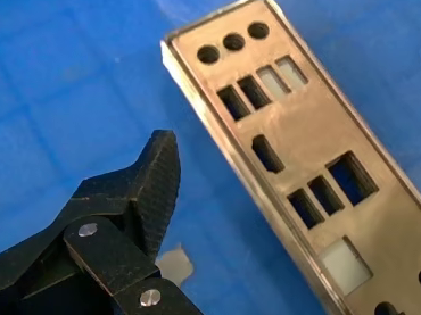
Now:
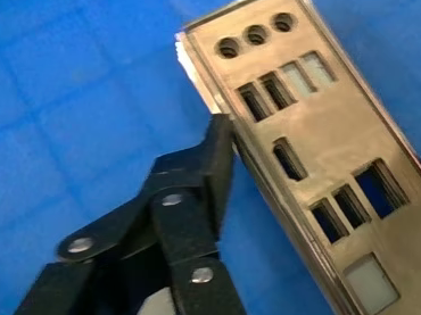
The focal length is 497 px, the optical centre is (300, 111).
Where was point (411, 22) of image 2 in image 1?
[380, 28]
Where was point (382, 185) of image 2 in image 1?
[354, 176]
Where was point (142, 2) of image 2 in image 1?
[130, 7]
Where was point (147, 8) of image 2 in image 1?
[134, 12]
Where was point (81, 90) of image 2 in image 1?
[71, 87]
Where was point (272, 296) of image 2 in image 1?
[254, 278]
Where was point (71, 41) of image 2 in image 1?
[61, 41]
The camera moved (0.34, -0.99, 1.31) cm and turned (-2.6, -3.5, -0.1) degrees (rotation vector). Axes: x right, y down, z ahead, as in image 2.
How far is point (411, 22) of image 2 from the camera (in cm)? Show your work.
Same point in image 1: (380, 28)
Lens distortion: small
With the camera's turn undone = (380, 28) rotated by (2.6, 3.5, 0.1) degrees = (413, 4)
Shift in y = 4 - 22 = -18 px
Pixels from centre = 4 - 111 = -107 px
Depth = (focal length * move down - pixels from centre * move ahead) / shift = (497 * (-0.99) - (-107) * 1.31) / (-18) = (-492.03 - (-140.17)) / (-18) = -351.86 / (-18) = 19.5 cm
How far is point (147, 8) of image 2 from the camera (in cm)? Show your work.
Same point in image 1: (134, 12)
Lens distortion: small
With the camera's turn undone = (134, 12) rotated by (2.6, 3.5, 0.1) degrees = (166, -10)
Shift in x = 166 - 147 = 19 px
Pixels from centre = 166 - 300 = -134 px
Depth = (focal length * move right - pixels from centre * move ahead) / shift = (497 * 0.34 - (-134) * 1.31) / 19 = (168.98 - (-175.54)) / 19 = 344.52 / 19 = 18.1 cm
